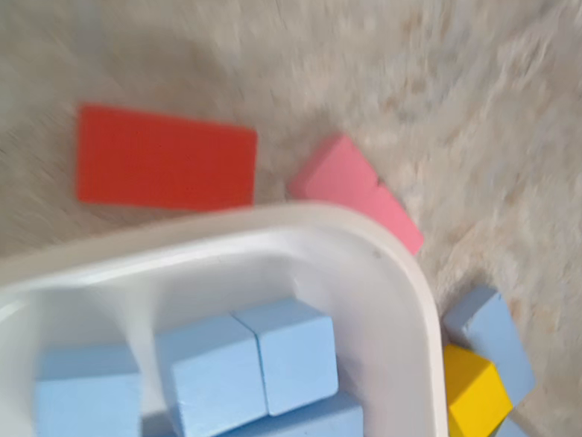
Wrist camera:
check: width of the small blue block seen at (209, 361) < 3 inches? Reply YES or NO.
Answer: YES
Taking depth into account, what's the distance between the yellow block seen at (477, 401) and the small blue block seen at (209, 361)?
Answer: 5.1 inches
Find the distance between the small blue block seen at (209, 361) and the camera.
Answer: 6.4 inches
